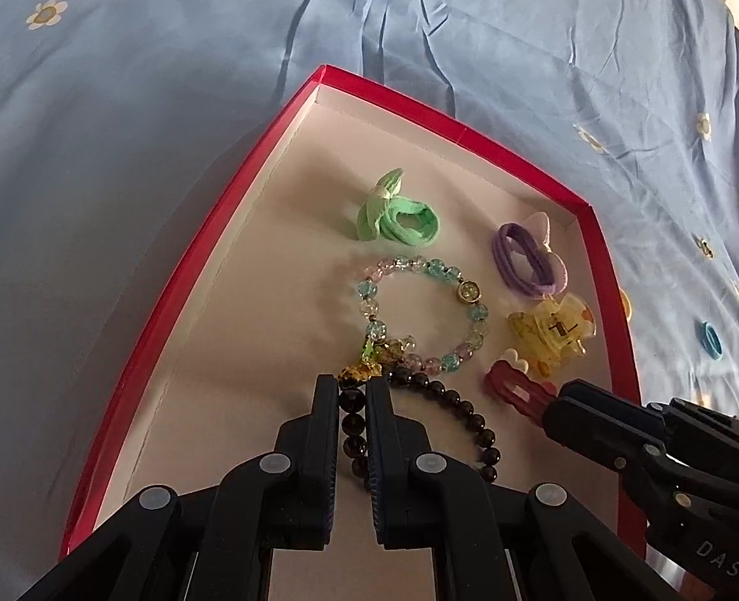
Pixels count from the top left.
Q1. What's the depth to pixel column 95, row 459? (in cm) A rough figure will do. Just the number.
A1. 8

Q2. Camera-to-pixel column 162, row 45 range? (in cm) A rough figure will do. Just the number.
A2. 23

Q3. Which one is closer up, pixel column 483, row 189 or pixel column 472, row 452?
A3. pixel column 472, row 452

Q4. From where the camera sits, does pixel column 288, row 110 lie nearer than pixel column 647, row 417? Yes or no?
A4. No.

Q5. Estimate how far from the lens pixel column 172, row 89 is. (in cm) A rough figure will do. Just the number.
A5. 21

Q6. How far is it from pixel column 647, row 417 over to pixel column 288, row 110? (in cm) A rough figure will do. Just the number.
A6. 21

